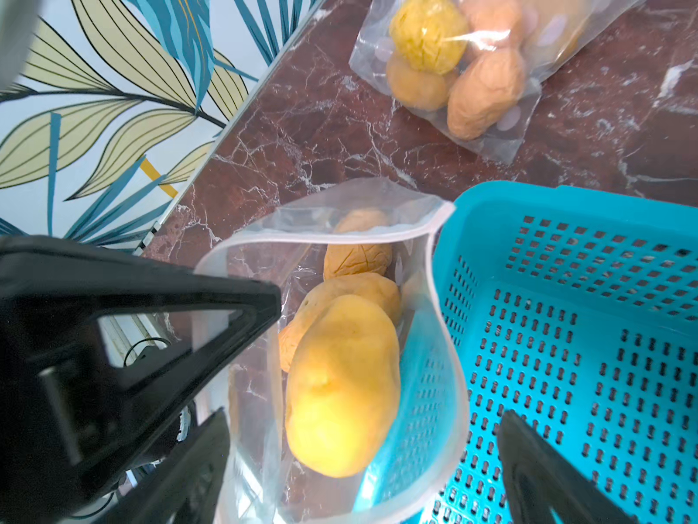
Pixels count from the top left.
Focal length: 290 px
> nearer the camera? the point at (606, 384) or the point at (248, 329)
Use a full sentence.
Comparing the point at (606, 384) and the point at (248, 329), the smaller distance from the camera belongs to the point at (248, 329).
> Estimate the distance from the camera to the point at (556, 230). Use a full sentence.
The point at (556, 230) sits 7.9 inches from the camera.
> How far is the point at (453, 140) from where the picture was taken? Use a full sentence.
Looking through the camera, the point at (453, 140) is about 13.1 inches away.
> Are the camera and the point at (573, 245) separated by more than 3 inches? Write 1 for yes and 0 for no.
1
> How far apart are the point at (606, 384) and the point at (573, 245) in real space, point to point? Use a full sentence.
The segment joining the point at (606, 384) and the point at (573, 245) has a length of 4.6 inches.
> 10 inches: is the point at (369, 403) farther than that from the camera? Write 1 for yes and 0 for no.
0
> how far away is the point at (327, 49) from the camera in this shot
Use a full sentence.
From the viewpoint of this photo, the point at (327, 49) is 17.5 inches away.
